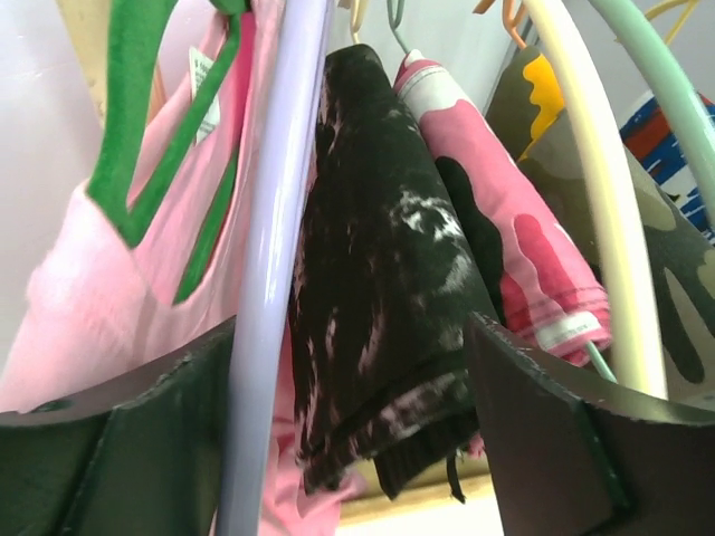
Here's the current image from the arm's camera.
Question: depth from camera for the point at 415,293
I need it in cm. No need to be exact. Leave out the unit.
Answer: 20

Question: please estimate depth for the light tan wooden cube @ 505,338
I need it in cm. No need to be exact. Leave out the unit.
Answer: can't see any light tan wooden cube

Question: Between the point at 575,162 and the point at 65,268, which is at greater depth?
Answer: point at 575,162

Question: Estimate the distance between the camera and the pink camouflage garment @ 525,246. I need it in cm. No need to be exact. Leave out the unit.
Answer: 21

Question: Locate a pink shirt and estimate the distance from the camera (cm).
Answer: 67,324, 10 centimetres

